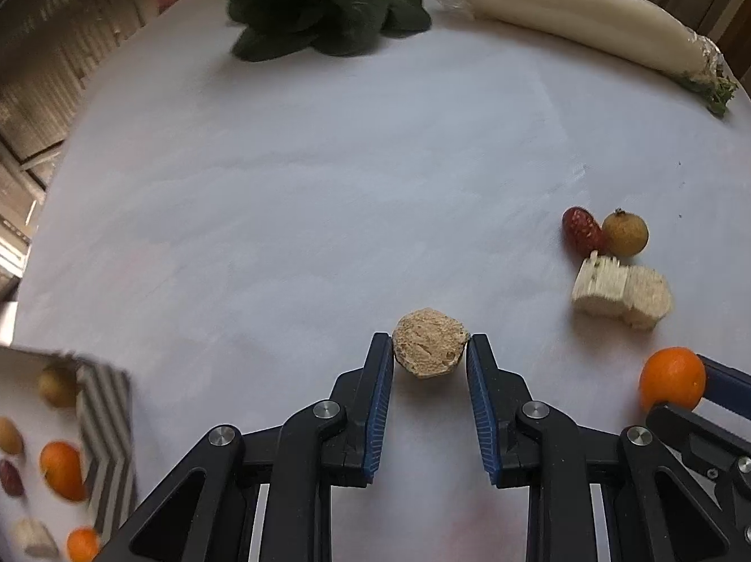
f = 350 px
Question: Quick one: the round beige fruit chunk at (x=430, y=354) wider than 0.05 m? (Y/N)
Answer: N

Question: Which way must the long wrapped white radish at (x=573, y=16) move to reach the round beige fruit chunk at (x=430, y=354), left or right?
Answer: left

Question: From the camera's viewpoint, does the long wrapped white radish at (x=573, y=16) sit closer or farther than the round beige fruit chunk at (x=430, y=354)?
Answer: farther

